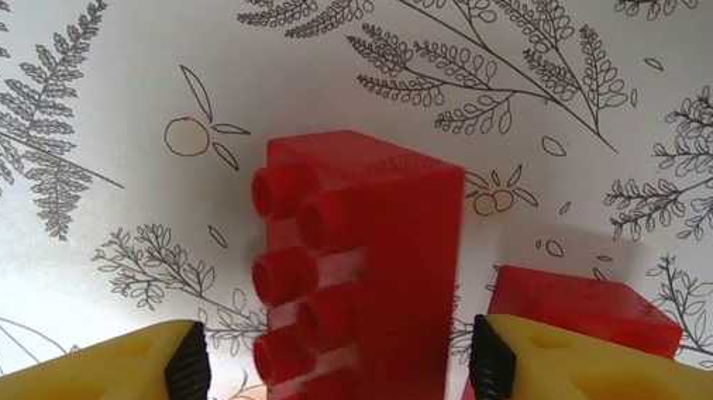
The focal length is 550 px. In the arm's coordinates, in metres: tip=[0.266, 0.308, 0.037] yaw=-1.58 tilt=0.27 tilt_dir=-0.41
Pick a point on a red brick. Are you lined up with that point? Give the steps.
Red brick: pixel (358, 289)
Where the gripper would land: (340, 342)
Offset right in the picture ≈ 0.002 m
Offset up in the picture ≈ 0.014 m
Picture right, in the arm's axes = (cos(yaw), sin(yaw)) = (cos(-1.58), sin(-1.58)) = (-0.009, -1.000)
Picture up, in the arm's axes = (-sin(yaw), cos(yaw)) = (1.000, -0.009)
Move = offset right × picture right + offset up × picture up = 0.002 × (-0.009, -1.000) + 0.014 × (1.000, -0.009) = (0.014, -0.002) m
Target = tip + move = (0.266, 0.308) + (0.014, -0.002) = (0.280, 0.306) m
Distance to move = √(0.014² + (-0.002)²) = 0.014 m
Lined up (within 0.02 m)? 0.014 < 0.02, so yes
